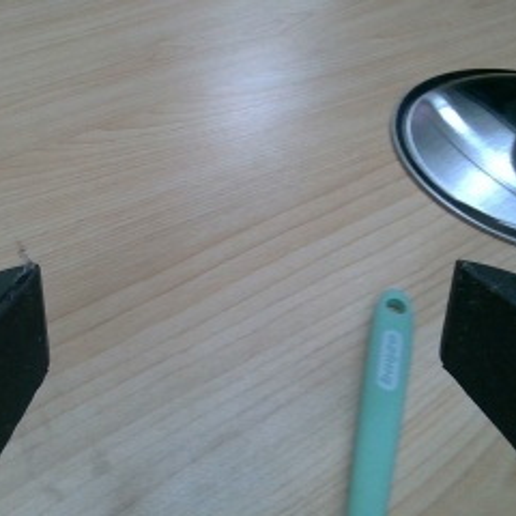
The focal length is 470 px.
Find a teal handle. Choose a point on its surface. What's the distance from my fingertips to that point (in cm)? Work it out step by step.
Where the fingertips would meet: pixel (235, 289), depth ≈ 11.4 cm
Teal handle: pixel (388, 368), depth ≈ 16.3 cm
Forward = object depth − fingertip depth = 16.3 − 11.4 = 4.9 cm
Right of the fingertips ≈ 5.8 cm
Down from the fingertips ≈ 3.1 cm
Straight-line distance = √(forward² + right² + down²) = √(4.9² + 5.8² + 3.1²) = 8.2 cm
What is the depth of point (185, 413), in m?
0.16
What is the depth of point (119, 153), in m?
0.24
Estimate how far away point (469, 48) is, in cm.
30.5
